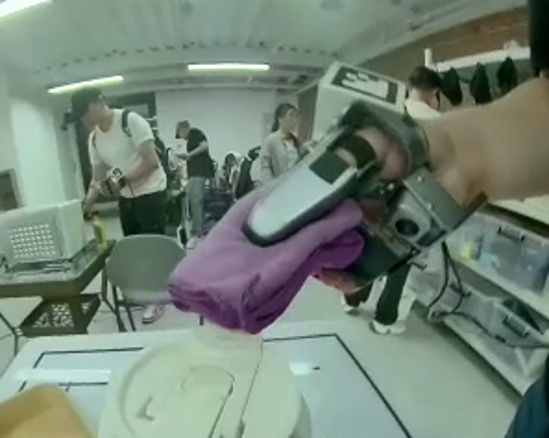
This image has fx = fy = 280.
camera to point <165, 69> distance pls 483 centimeters.
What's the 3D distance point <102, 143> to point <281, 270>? 187 centimeters.
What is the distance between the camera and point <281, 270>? 18 centimeters.
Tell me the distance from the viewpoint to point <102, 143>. 162 centimeters.
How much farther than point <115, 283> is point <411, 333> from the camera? 77 centimeters.
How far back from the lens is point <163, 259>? 119 centimeters.
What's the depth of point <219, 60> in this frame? 492 centimeters.
